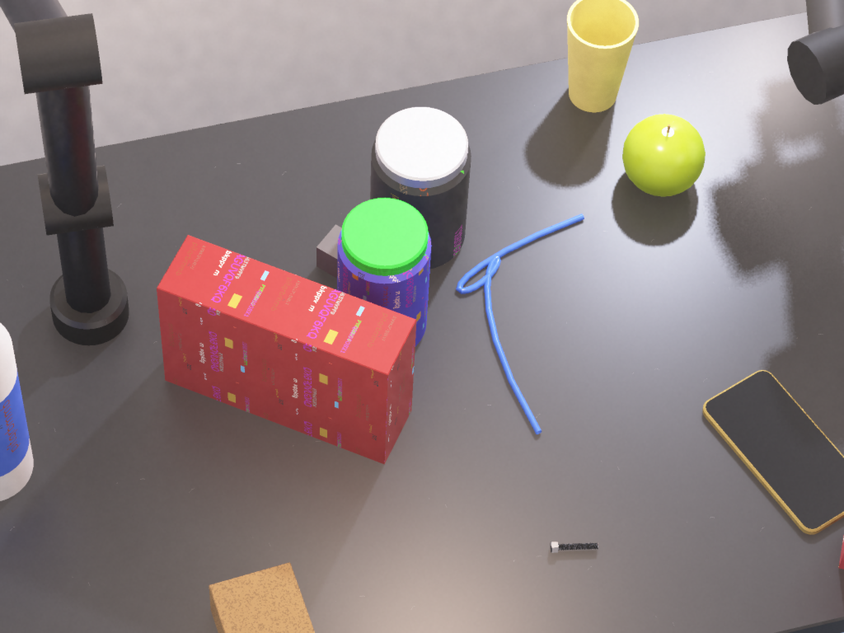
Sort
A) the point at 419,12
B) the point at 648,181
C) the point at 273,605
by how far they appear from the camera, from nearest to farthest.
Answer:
the point at 273,605, the point at 648,181, the point at 419,12

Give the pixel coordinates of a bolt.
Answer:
(572,546)

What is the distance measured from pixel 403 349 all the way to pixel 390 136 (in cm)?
22.6

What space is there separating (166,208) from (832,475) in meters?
0.667

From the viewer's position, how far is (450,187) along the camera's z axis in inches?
91.60

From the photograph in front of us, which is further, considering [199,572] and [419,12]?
[419,12]

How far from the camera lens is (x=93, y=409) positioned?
233.2 cm

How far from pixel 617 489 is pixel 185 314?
0.410 m

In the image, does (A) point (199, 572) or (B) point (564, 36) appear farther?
(B) point (564, 36)

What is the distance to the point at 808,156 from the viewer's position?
2514mm

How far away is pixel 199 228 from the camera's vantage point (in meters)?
2.444

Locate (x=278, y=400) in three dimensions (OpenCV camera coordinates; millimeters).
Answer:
(-126, 74, 2296)

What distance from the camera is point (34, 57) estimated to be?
1893 millimetres

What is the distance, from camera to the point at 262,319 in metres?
2.212

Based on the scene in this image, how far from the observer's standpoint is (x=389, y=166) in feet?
7.592

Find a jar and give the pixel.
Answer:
(425,173)

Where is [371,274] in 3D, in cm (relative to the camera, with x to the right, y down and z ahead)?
(-4.4, -3.6, 226.2)

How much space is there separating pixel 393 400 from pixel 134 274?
1.029 feet

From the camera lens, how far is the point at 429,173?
231.1cm
